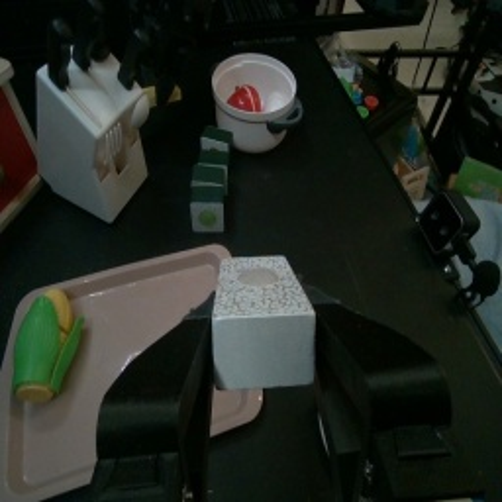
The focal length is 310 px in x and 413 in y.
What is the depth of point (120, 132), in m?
0.36
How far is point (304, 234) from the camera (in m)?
0.41
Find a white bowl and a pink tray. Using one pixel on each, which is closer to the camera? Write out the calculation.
White bowl: at (275, 83), depth ≈ 50.6 cm
Pink tray: at (46, 450), depth ≈ 28.0 cm
Compare the depths: 28.0 < 50.6
Closer: pink tray
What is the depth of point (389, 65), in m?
0.80
